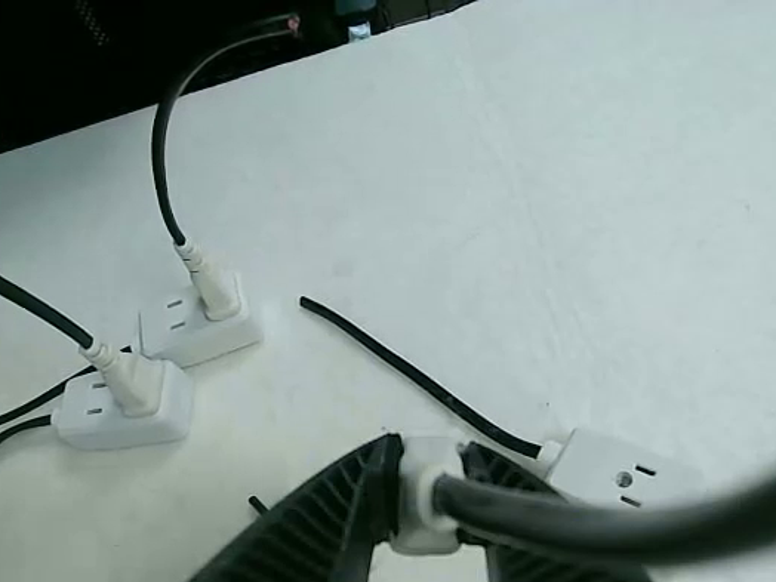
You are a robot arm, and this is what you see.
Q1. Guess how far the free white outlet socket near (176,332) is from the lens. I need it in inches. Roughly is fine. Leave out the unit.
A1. 11

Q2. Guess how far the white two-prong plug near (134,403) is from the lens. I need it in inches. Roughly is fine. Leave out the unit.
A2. 10

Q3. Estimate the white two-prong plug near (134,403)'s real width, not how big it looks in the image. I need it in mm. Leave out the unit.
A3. 52

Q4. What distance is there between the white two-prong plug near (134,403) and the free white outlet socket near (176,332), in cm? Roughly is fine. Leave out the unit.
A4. 4

